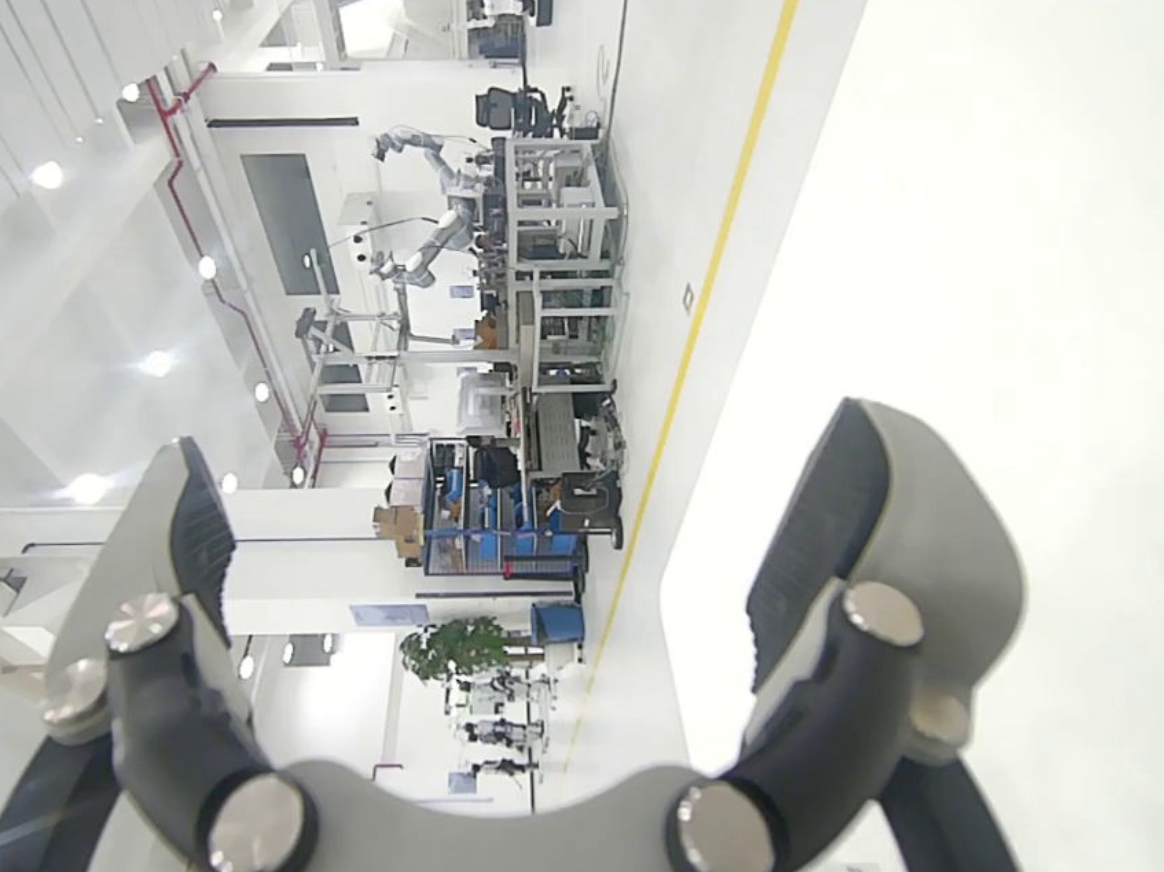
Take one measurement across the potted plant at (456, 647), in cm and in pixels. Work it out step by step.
Physical size ≈ 114.2 cm
Edges: (403, 658), (509, 637)
Size in pixels = √((509 - 403)² + (658 - 637)²) = 108 px
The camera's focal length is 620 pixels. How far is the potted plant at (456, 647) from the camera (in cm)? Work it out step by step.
Distance = focal length · physical size / size in pixels = 620 · 114.2 / 108 = 655.6 cm
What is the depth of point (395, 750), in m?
6.984
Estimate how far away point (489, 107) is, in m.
5.532
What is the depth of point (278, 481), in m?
7.716
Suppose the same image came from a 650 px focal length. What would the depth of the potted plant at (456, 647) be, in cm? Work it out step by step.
Distance = focal length · physical size / size in pixels = 650 · 114.2 / 108 = 687.3 cm
